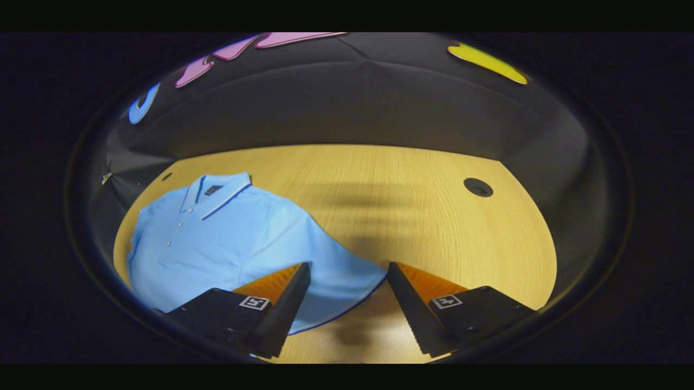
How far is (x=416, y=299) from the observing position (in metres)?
0.081

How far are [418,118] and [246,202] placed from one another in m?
0.362

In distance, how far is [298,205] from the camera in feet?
0.794

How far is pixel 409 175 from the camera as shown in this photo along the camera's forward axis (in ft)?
0.954

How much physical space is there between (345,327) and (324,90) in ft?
1.278

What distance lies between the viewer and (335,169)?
1.008 feet

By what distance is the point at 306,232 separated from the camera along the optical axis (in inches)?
7.66

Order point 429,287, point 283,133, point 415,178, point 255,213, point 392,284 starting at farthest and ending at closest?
point 283,133
point 415,178
point 255,213
point 392,284
point 429,287

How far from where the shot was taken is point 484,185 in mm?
268

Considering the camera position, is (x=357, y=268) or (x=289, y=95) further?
(x=289, y=95)

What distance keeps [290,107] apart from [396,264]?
1.171 feet

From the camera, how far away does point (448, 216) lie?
0.217 m

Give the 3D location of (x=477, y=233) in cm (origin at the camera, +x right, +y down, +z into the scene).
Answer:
(18.2, 5.4, 19.1)

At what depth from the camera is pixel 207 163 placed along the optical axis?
0.371 metres

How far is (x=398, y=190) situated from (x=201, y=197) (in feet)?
1.189

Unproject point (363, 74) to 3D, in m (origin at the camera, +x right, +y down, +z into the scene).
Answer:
(0.027, -0.245, 0.225)

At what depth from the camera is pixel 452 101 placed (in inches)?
9.48

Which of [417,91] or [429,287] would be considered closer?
[429,287]

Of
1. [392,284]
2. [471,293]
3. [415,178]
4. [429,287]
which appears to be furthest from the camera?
[415,178]

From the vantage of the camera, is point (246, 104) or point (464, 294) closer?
point (464, 294)

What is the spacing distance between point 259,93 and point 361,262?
0.381 metres

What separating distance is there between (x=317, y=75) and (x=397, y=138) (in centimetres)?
22.5

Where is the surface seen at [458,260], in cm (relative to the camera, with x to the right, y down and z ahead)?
(13.2, 8.3, 16.5)
